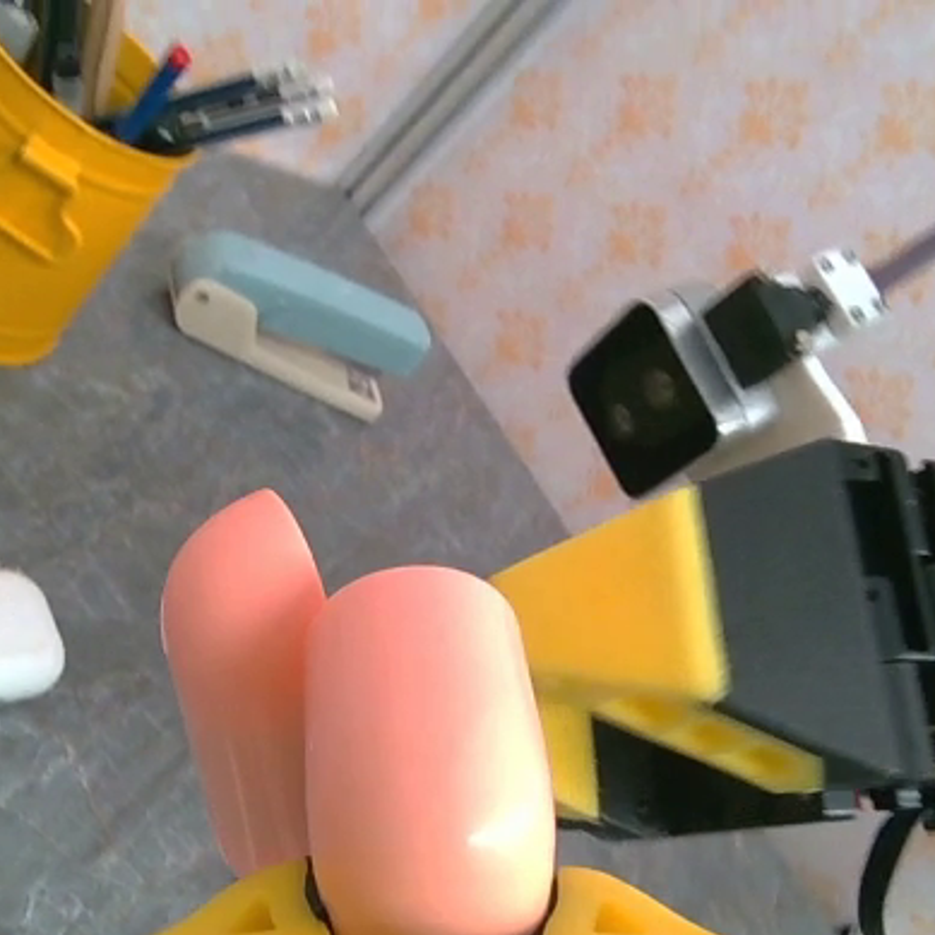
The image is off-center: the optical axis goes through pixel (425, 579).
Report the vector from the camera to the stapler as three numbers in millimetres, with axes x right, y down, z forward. (-86, -144, 498)
